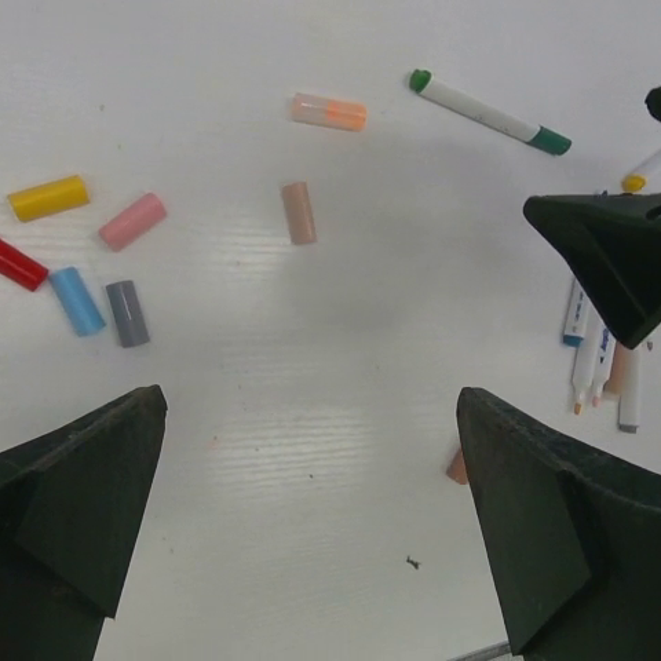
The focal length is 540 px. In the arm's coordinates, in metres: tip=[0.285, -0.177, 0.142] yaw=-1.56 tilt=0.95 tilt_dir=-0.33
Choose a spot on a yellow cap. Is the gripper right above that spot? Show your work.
Yellow cap: at (50, 198)
Going straight down, the gripper lands at: (209, 368)
Error right in the image ≈ -0.070 m
Error up in the image ≈ 0.077 m
Image right, in the arm's axes = (cos(yaw), sin(yaw)) = (cos(-1.56), sin(-1.56)) = (0.011, -1.000)
Image up, in the arm's axes = (-sin(yaw), cos(yaw)) = (1.000, 0.011)
Move = error right × image right + error up × image up = -0.070 × (0.011, -1.000) + 0.077 × (1.000, 0.011) = (0.076, 0.071) m
New position = tip + move = (0.285, -0.177) + (0.076, 0.071) = (0.361, -0.106) m
Length of the move = √(0.076² + 0.071²) = 0.104 m
Lined up (within 0.02 m)? 0.104 ≥ 0.02, so no
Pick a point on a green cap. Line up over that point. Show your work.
Green cap: at (420, 76)
Going straight down, the gripper lands at: (209, 368)
Error right in the image ≈ 0.119 m
Error up in the image ≈ 0.164 m
Image right, in the arm's axes = (cos(yaw), sin(yaw)) = (cos(-1.56), sin(-1.56)) = (0.011, -1.000)
Image up, in the arm's axes = (-sin(yaw), cos(yaw)) = (1.000, 0.011)
Move = error right × image right + error up × image up = 0.119 × (0.011, -1.000) + 0.164 × (1.000, 0.011) = (0.165, -0.117) m
New position = tip + move = (0.285, -0.177) + (0.165, -0.117) = (0.450, -0.294) m
Length of the move = √(0.165² + (-0.117)²) = 0.202 m
Lined up before the move (within 0.02 m)? 0.202 ≥ 0.02, so no
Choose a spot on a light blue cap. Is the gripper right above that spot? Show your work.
Light blue cap: at (66, 281)
Going straight down, the gripper lands at: (209, 368)
Error right in the image ≈ -0.065 m
Error up in the image ≈ 0.042 m
Image right, in the arm's axes = (cos(yaw), sin(yaw)) = (cos(-1.56), sin(-1.56)) = (0.011, -1.000)
Image up, in the arm's axes = (-sin(yaw), cos(yaw)) = (1.000, 0.011)
Move = error right × image right + error up × image up = -0.065 × (0.011, -1.000) + 0.042 × (1.000, 0.011) = (0.041, 0.065) m
New position = tip + move = (0.285, -0.177) + (0.041, 0.065) = (0.326, -0.112) m
Length of the move = √(0.041² + 0.065²) = 0.077 m
Lined up (within 0.02 m)? 0.077 ≥ 0.02, so no
